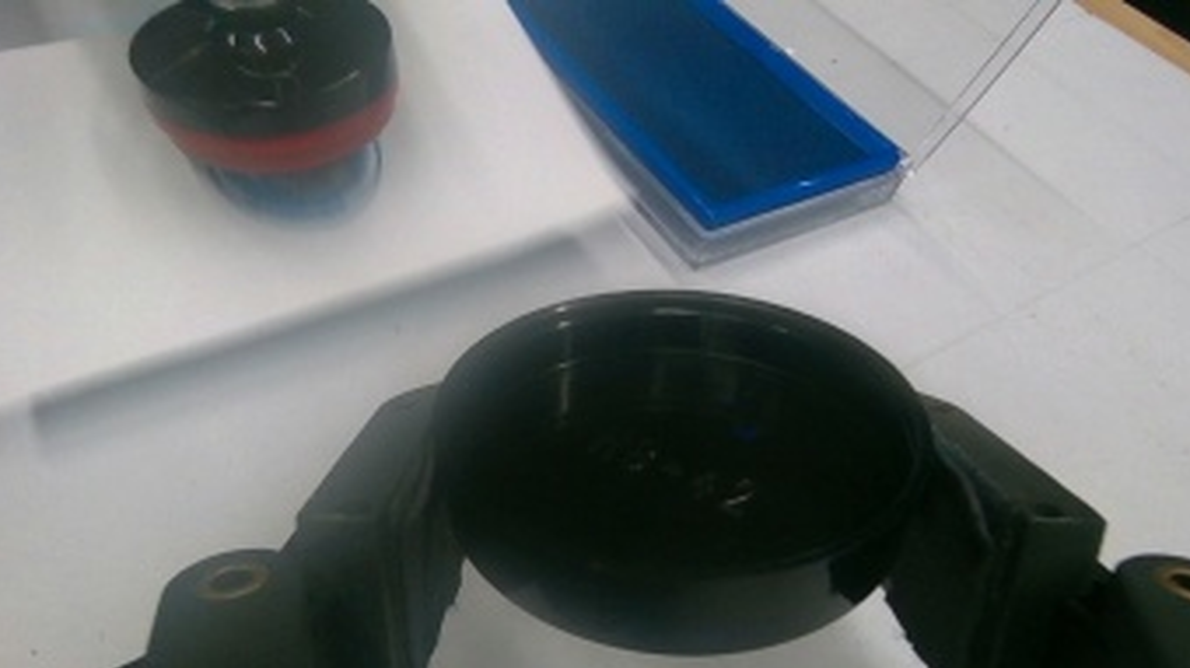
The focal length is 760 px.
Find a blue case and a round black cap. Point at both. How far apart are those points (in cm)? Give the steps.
Blue case: pixel (701, 106), depth ≈ 24.1 cm
Round black cap: pixel (677, 421), depth ≈ 9.3 cm
Gap in the image plane ≈ 10.3 cm
Depth gap = 24.1 − 9.3 = 14.8 cm
Total distance = √(gap in the image plane² + depth gap²) = √(10.3² + 14.8²) = 18.0 cm
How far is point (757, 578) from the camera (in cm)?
6.5
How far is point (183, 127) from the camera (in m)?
0.149
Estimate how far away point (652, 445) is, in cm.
9.1
